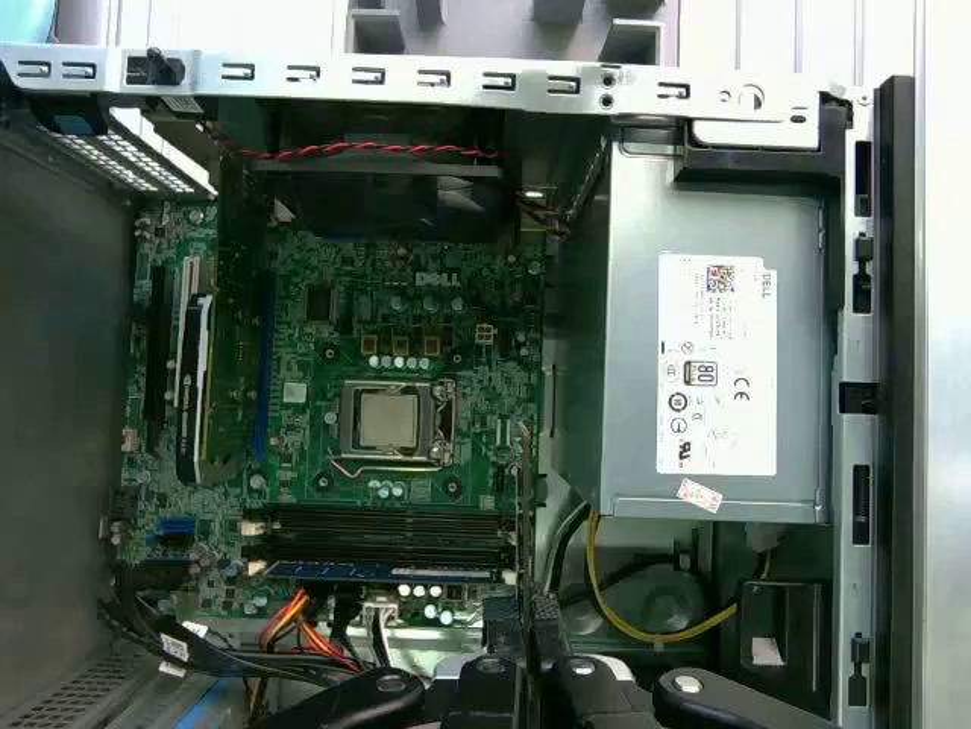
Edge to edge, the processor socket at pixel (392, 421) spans 4.5 cm.
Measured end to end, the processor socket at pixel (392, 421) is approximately 6.5 cm.
